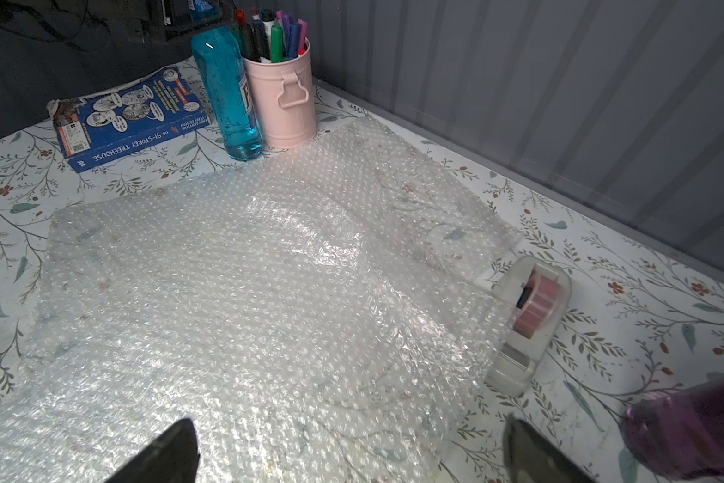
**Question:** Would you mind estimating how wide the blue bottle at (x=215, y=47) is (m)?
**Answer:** approximately 0.049 metres

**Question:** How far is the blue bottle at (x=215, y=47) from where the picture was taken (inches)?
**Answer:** approximately 13.4 inches

